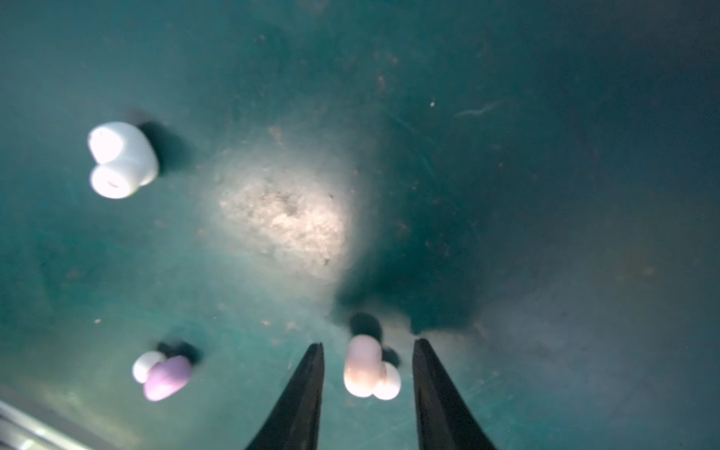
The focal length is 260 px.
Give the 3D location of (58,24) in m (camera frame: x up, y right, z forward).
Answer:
(0.066, -0.106, 0.087)

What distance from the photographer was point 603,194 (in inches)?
3.13

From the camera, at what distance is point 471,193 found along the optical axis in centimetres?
8.5

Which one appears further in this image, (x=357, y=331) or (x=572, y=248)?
(x=357, y=331)

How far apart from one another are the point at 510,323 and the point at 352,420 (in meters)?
0.09

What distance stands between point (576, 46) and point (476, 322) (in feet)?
0.29

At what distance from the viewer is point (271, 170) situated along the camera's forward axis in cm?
9.3

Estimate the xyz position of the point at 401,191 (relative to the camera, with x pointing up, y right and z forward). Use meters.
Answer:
(0.011, 0.014, 0.089)

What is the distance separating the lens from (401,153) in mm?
84

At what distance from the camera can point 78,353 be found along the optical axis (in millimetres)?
146

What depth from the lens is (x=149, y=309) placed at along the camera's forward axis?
0.13 meters

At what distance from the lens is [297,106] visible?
84 mm

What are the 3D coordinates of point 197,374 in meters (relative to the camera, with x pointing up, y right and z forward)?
(-0.070, -0.082, 0.137)

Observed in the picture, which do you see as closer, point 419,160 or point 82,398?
point 419,160

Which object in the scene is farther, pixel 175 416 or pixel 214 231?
pixel 175 416

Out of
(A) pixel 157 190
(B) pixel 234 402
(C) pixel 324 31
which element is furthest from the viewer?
(B) pixel 234 402

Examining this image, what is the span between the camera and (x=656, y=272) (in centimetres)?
8.5

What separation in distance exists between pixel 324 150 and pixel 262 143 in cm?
2.3

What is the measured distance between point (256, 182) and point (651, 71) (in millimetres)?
123

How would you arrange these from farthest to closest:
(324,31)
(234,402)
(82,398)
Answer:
(82,398) → (234,402) → (324,31)

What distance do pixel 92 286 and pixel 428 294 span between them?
156 millimetres

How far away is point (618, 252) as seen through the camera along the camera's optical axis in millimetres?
85

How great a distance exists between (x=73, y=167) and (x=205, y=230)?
0.197 ft
